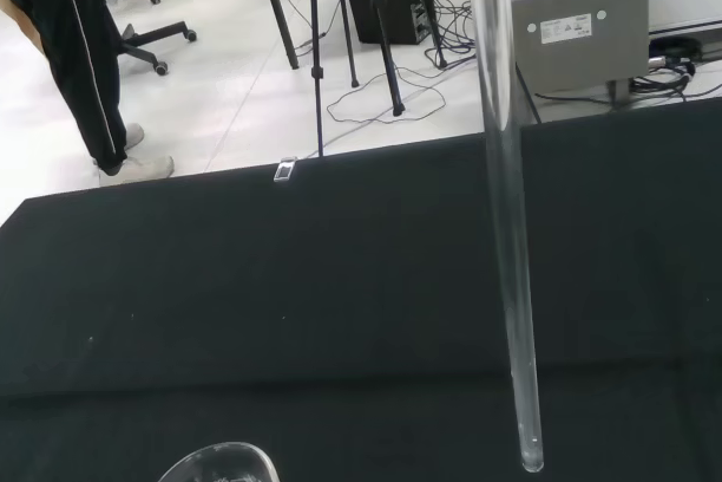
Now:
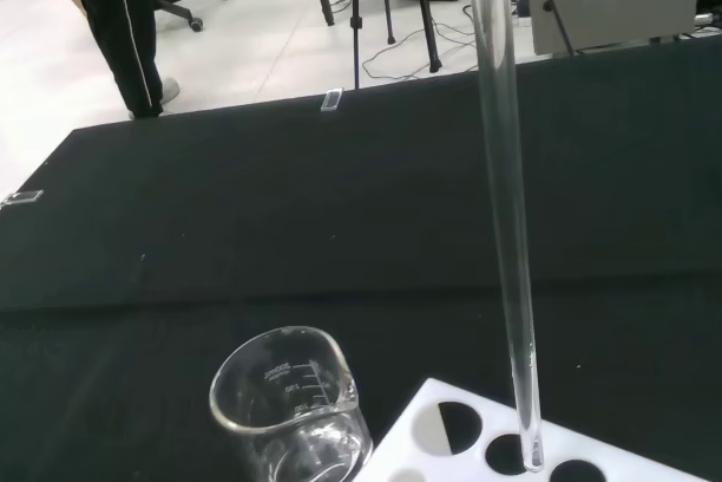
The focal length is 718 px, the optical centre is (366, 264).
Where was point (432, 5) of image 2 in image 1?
[393, 49]
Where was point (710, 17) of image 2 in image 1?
[663, 60]
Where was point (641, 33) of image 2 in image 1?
[597, 77]
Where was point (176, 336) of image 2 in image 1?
[121, 429]
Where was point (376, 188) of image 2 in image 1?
[328, 265]
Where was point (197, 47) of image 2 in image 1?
[162, 91]
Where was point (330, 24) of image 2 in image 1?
[295, 67]
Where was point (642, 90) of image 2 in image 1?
[586, 162]
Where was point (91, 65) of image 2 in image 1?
[56, 111]
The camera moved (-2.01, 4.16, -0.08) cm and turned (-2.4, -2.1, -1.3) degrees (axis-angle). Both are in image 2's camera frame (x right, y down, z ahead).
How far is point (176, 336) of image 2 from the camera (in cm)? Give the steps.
In image 1: (121, 429)
Lens distortion: small
With the camera's turn undone = (121, 429) rotated by (2.4, 2.1, 1.3) degrees = (149, 391)
Parallax in y = 391 - 336 = 55 px
Pixels from centre = 391 - 264 = 127 px
Depth = (focal length × move down - pixels from centre × move ahead) / parallax = (718 × 4.16 - 127 × (-0.08)) / 55 = (2986.88 - (-10.16)) / 55 = 2997.04 / 55 = 54.5 cm
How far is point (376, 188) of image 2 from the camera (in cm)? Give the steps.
In image 1: (328, 265)
Lens distortion: small
With the camera's turn undone = (328, 265) rotated by (2.4, 2.1, 1.3) degrees = (355, 234)
Parallax in y = 234 - 188 = 46 px
Pixels from centre = 234 - 264 = -30 px
Depth = (focal length × move down - pixels from centre × move ahead) / parallax = (718 × 4.16 - (-30) × (-0.08)) / 46 = (2986.88 - 2.4) / 46 = 2984.48 / 46 = 64.9 cm
